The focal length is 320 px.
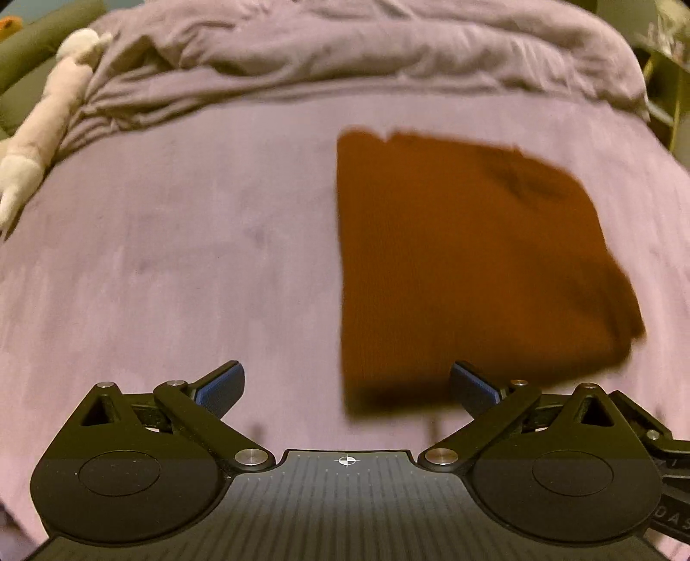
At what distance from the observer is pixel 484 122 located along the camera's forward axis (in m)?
0.372

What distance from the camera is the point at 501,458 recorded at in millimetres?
56

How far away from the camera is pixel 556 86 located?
1.406 feet

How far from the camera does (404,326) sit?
0.170m

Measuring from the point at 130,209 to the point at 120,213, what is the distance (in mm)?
16

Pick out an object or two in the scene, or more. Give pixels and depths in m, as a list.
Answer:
- smooth mauve bed sheet (173,259): 0.277 m

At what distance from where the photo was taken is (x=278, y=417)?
7.34 inches

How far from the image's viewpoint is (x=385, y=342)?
16.6 centimetres

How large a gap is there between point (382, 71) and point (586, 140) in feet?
1.123

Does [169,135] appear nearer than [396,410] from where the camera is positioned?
No

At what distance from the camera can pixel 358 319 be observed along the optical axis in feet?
0.587

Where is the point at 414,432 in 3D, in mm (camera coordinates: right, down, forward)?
(41, 87, 174)

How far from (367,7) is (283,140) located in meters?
0.409

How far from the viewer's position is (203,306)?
24.2 centimetres

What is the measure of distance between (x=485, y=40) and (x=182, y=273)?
1.927 feet

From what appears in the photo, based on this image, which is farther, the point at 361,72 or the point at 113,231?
the point at 361,72

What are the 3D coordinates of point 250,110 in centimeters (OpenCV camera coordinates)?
(-15.2, -28.1, 45.1)

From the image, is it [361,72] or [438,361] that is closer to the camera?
[438,361]
